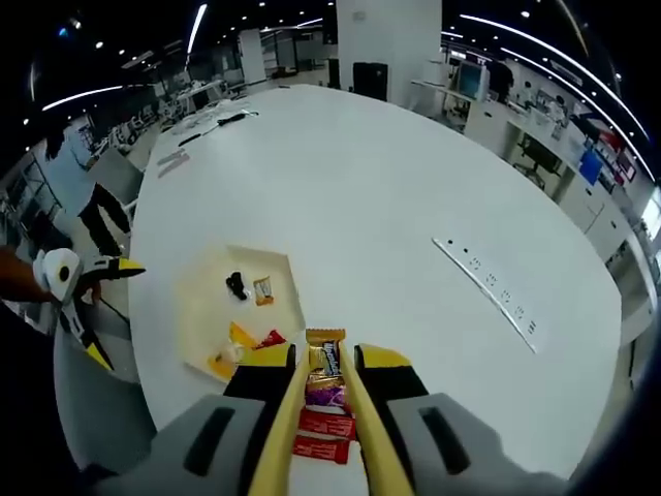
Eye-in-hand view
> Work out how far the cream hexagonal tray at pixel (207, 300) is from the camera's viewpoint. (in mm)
about 300 millimetres
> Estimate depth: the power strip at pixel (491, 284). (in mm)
about 296 millimetres
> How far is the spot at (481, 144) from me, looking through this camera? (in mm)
about 1525 millimetres
